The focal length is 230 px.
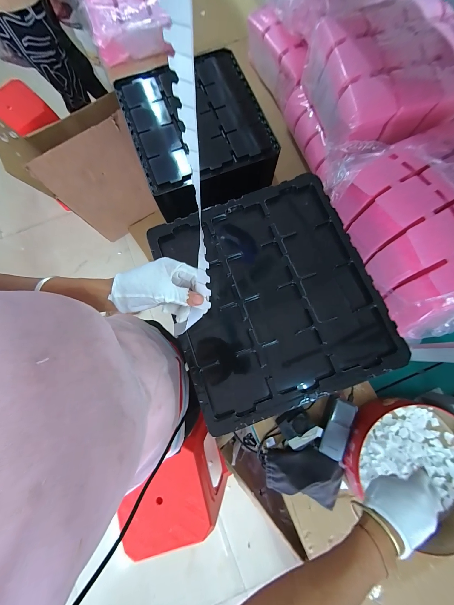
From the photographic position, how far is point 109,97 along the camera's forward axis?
45.84 inches

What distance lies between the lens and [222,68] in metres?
0.622

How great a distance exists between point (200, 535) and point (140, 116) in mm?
1262

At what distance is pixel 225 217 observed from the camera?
1.399ft

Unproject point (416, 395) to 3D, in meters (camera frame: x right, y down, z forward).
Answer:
(0.485, 0.239, 0.578)

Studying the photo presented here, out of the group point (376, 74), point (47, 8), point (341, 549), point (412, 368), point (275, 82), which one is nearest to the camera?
point (341, 549)

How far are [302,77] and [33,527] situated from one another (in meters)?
0.952

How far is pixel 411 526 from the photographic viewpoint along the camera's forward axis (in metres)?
0.296

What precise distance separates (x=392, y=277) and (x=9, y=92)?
1865 millimetres

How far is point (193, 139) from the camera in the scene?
0.255m

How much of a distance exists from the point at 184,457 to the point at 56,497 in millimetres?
756

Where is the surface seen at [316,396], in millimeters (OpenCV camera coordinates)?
(138, 145, 348)

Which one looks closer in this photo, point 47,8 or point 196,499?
point 196,499

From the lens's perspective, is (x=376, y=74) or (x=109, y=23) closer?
(x=376, y=74)

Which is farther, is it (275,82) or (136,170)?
(136,170)

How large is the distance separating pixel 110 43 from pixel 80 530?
1.224 meters

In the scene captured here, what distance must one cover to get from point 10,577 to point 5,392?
3.94 inches

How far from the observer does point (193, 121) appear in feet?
0.825

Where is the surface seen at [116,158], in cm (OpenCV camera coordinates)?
(-50.0, -64.8, 101.7)

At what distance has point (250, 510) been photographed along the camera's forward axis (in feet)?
4.369

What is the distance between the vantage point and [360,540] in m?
0.285

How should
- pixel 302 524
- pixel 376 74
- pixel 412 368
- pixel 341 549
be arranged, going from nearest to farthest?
pixel 341 549 < pixel 376 74 < pixel 302 524 < pixel 412 368

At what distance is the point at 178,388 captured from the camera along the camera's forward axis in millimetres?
429
